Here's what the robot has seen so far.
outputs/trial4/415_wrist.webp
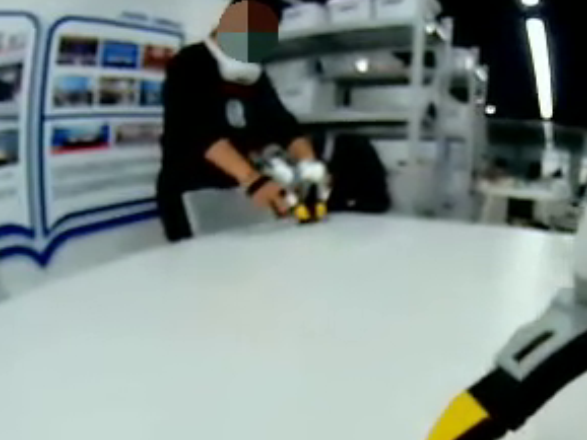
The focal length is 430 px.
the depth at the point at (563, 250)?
around 1049 millimetres
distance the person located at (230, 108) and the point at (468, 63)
around 2318 millimetres
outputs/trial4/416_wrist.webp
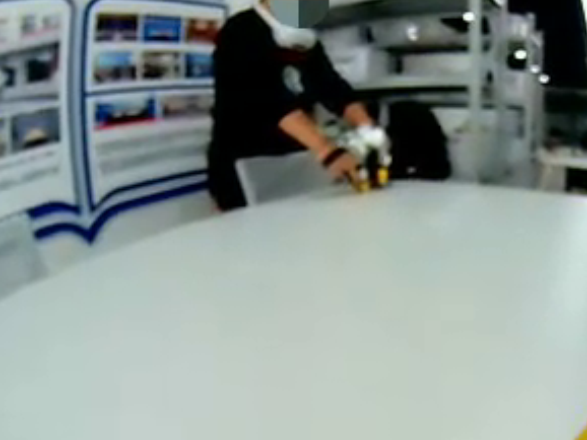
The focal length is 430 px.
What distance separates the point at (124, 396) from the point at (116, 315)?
around 219 millimetres
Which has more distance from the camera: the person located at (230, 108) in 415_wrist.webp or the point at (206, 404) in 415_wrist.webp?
the person located at (230, 108) in 415_wrist.webp
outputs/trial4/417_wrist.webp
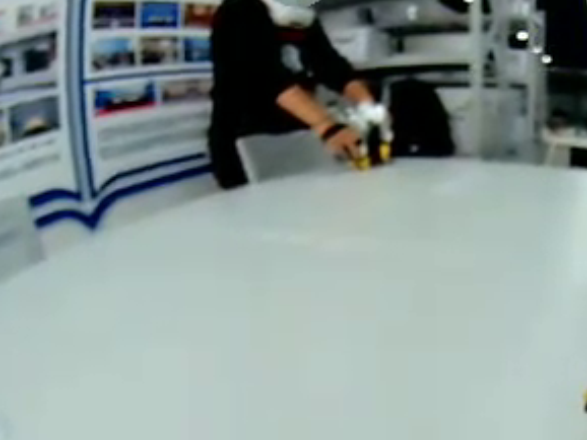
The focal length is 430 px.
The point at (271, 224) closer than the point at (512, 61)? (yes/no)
yes
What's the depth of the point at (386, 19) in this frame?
around 3446 millimetres
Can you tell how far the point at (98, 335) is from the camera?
around 395 millimetres
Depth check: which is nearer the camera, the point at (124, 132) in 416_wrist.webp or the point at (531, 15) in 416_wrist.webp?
the point at (124, 132) in 416_wrist.webp
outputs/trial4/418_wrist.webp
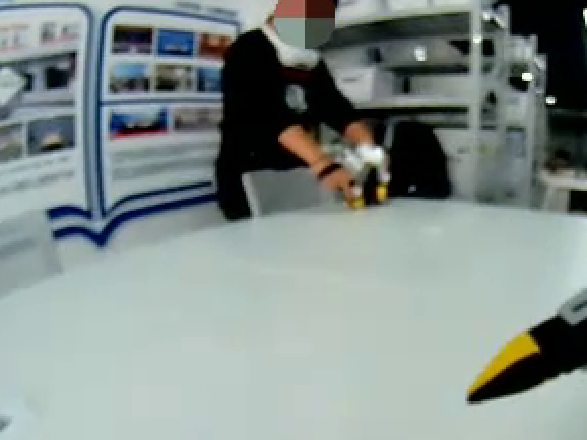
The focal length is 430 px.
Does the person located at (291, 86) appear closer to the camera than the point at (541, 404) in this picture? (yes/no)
no
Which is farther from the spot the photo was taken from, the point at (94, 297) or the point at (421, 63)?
the point at (421, 63)
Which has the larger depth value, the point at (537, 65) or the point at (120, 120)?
the point at (537, 65)
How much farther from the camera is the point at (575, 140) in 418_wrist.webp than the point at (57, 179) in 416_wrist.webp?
3033 millimetres
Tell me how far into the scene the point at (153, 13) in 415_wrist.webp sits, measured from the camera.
around 2316 millimetres
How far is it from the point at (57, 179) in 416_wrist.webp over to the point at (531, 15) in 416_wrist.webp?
around 3276 millimetres
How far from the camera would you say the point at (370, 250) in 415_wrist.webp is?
around 1026 millimetres
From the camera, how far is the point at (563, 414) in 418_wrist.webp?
around 248 millimetres
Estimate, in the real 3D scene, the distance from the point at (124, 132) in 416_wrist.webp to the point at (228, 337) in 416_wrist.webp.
around 1951 millimetres
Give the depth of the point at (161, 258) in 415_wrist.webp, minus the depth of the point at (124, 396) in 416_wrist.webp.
727 millimetres
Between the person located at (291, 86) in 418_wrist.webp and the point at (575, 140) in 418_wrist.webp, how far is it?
around 4974 millimetres
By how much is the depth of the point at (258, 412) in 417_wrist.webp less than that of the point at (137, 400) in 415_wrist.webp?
144 millimetres
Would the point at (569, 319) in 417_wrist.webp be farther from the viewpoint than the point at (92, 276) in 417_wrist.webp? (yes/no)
no
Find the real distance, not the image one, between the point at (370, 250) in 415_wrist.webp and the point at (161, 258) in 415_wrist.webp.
around 524 millimetres
